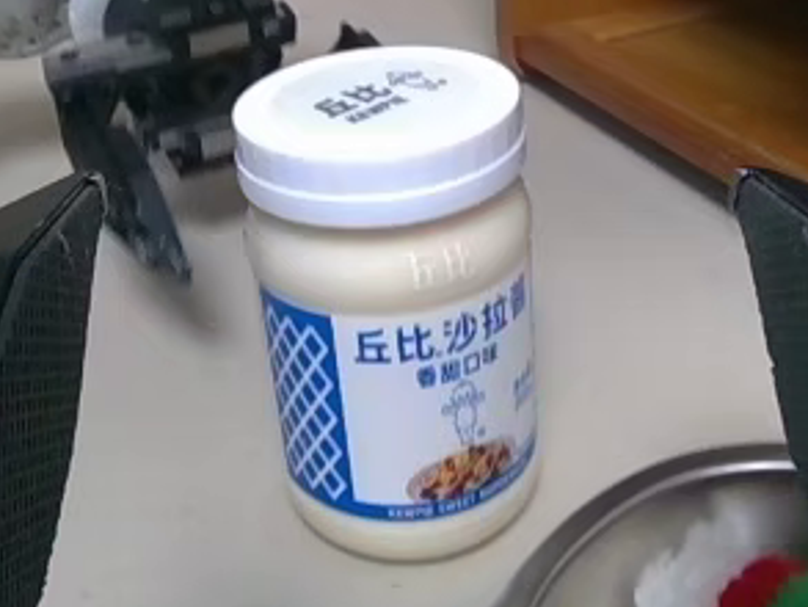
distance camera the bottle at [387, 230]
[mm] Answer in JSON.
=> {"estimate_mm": 204}
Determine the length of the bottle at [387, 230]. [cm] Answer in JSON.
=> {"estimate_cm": 11}
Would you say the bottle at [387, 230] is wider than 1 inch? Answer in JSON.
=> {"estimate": true}
